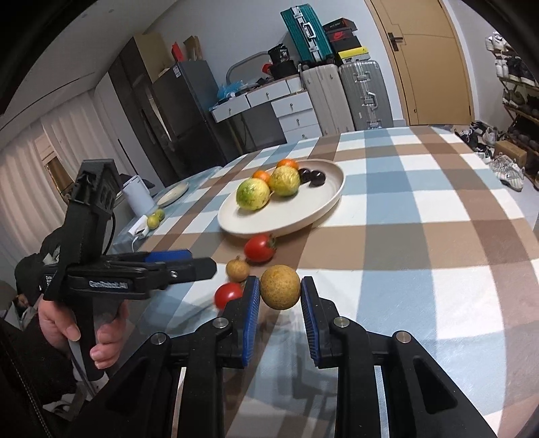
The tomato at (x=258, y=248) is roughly 3.5 cm across.
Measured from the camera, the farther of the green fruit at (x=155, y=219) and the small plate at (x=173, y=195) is the small plate.
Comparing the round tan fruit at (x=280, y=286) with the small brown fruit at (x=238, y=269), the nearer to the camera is the round tan fruit.
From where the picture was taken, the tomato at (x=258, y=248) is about 21.4 cm away.
